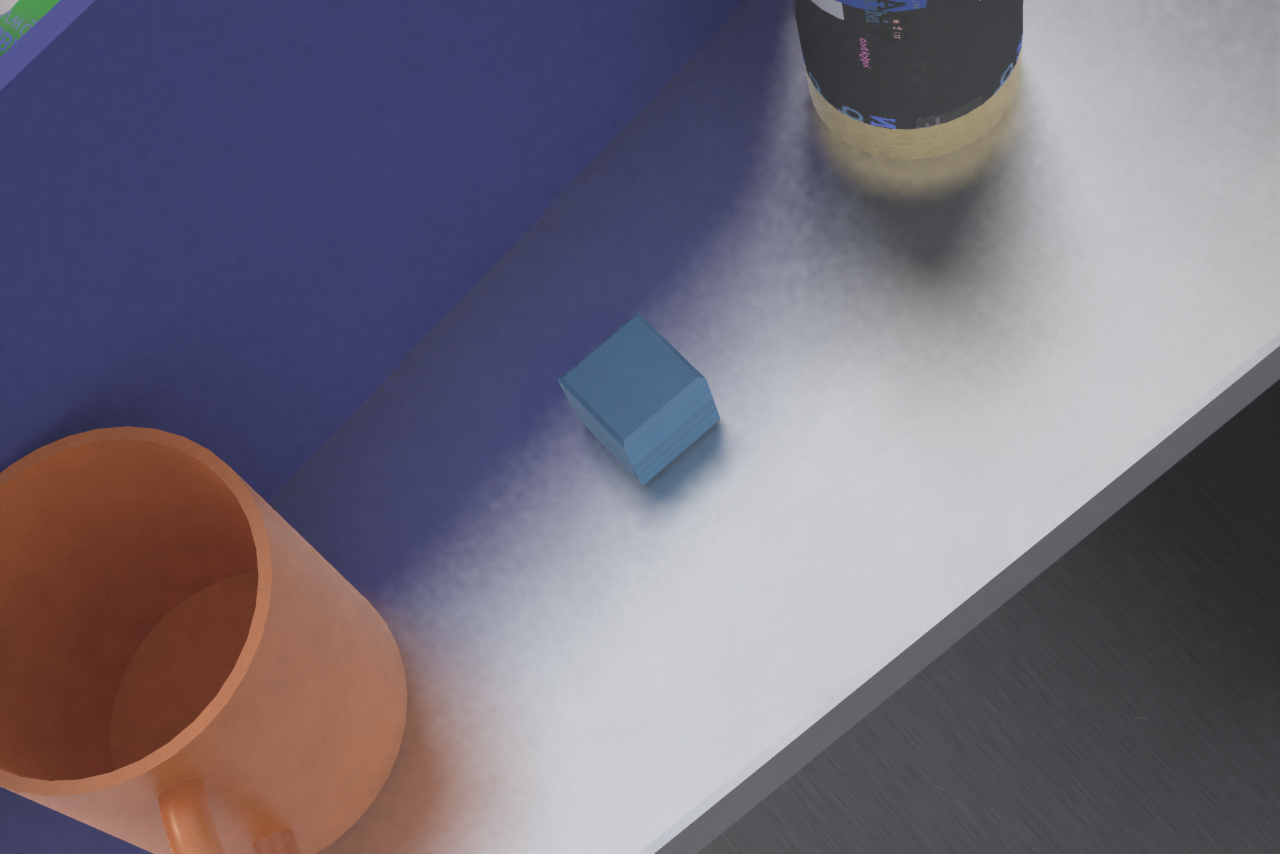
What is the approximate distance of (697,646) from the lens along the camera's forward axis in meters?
0.44

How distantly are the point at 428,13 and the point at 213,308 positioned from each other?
85mm

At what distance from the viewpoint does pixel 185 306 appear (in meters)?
0.41

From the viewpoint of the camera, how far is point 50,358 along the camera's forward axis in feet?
1.26

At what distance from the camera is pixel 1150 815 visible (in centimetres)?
111.0

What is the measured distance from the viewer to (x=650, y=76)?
50.2 cm

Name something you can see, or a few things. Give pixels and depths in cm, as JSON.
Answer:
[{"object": "cube", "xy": [640, 398], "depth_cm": 44.1}]

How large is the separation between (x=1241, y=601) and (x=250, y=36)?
93.4 centimetres

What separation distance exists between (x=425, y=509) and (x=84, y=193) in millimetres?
140

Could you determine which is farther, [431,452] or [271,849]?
[431,452]

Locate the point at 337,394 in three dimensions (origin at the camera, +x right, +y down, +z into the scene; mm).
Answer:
(-81, -9, 475)

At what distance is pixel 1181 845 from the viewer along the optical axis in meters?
1.10

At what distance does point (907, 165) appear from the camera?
0.48 m

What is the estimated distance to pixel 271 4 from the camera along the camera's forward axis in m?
0.37

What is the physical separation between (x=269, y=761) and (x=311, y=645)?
1.05 inches

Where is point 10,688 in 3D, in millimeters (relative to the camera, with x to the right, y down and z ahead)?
(-146, 60, 410)

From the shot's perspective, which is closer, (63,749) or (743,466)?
(63,749)

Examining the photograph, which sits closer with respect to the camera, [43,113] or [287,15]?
[43,113]
